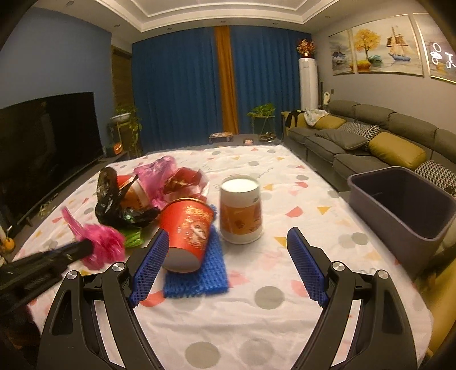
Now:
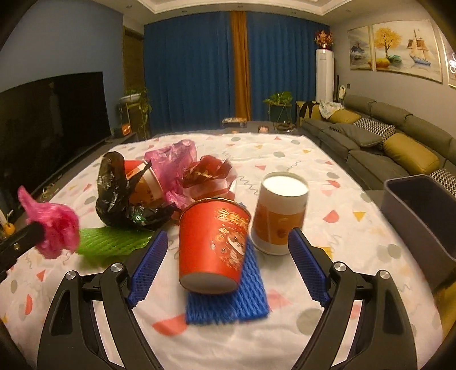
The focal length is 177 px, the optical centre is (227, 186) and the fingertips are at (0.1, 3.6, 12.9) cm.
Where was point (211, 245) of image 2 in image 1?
[178, 230]
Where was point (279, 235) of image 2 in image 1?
[238, 226]
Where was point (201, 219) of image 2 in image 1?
[172, 214]
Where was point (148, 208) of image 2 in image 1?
[136, 211]
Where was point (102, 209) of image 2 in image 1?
[100, 212]
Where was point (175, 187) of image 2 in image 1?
[159, 195]
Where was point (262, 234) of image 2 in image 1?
[225, 226]
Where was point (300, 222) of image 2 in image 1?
[256, 215]
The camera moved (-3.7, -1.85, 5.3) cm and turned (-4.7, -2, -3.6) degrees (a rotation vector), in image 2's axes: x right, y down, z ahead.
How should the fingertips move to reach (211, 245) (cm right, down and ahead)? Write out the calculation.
Same point in image 1: (178, 230)
Lens distortion: small
With the camera's turn undone = (178, 230) rotated by (4.7, 2, 3.6) degrees = (183, 212)
Disparity in y = 212 - 245 = -33 px
Pixels from centre = 212 - 186 = 26 px
Depth = (focal length · move down - pixels from centre · move ahead) / disparity = (177 · (-1.85) - 26 · 5.3) / (-33) = (-327.45 - 137.8) / (-33) = -465.25 / (-33) = 14.1 cm
Right of the camera ≈ -1.4 cm
Down from the camera ≈ 4.9 cm
Offset = (right, down, depth) - fingertips = (-1.4, 4.9, 14.1) - (0.1, 3.6, 12.9) = (-1.5, 1.3, 1.2) cm
Between the fingers? maybe
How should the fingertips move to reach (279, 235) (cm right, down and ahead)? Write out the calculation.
Same point in image 1: (238, 226)
Lens distortion: too large to triangulate
Estimated depth ≈ 18.1 cm
Right of the camera ≈ 5.7 cm
Down from the camera ≈ 5.4 cm
Offset = (right, down, depth) - fingertips = (5.7, 5.4, 18.1) - (0.1, 3.6, 12.9) = (5.6, 1.8, 5.2) cm
Between the fingers? no
